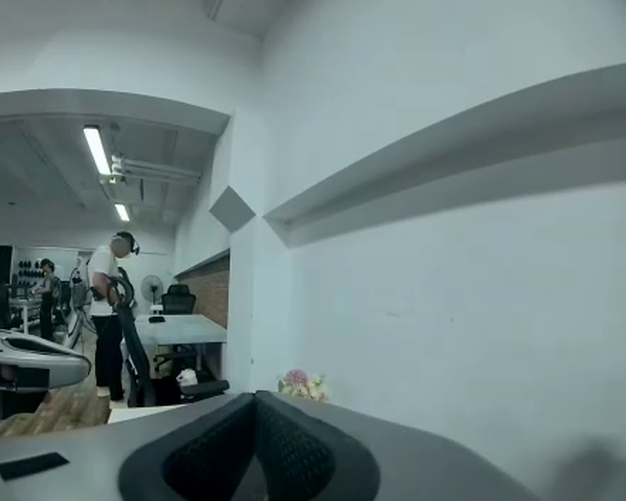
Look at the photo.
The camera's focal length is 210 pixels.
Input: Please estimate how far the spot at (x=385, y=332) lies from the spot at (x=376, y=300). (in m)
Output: Close to 0.107 m.
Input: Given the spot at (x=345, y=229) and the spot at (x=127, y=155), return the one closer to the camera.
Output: The spot at (x=345, y=229) is closer.
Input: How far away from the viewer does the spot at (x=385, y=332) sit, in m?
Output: Around 0.643 m.
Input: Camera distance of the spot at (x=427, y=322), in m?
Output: Depth: 0.555 m.
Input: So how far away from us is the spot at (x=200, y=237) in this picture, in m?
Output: Around 2.354 m.
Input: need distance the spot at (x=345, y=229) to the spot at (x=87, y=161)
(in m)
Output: I'd say 4.300 m.
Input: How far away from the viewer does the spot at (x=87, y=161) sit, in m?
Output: 2.291 m, roughly.
